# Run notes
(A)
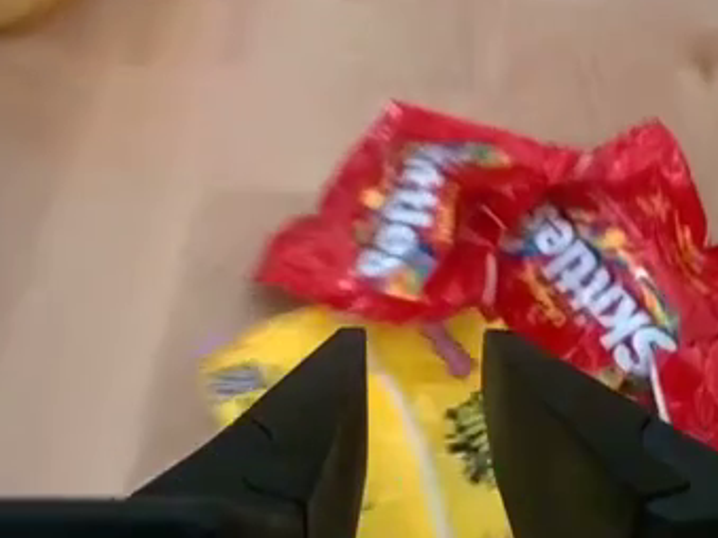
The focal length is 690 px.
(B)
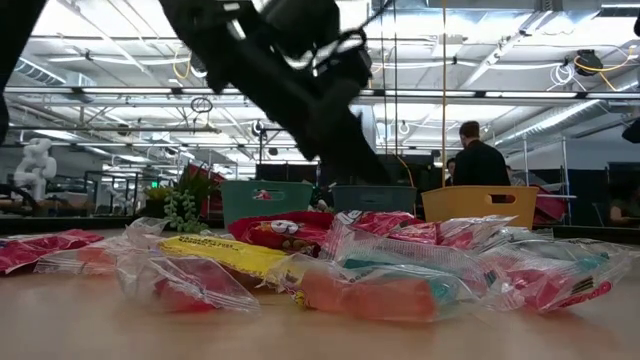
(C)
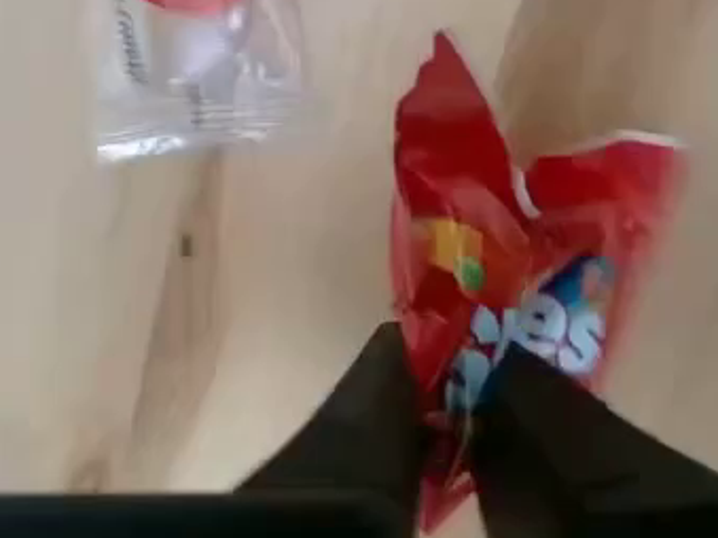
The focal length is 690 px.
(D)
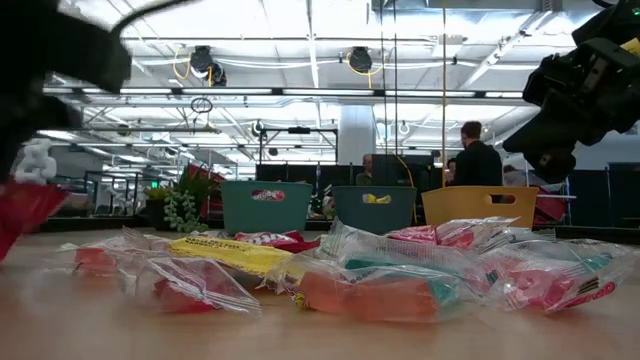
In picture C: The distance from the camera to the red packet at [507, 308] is 8.7 centimetres.
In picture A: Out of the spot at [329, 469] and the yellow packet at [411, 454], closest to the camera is the spot at [329, 469].
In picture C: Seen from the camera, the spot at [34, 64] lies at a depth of 12.1 centimetres.
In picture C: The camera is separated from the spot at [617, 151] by 11.1 centimetres.
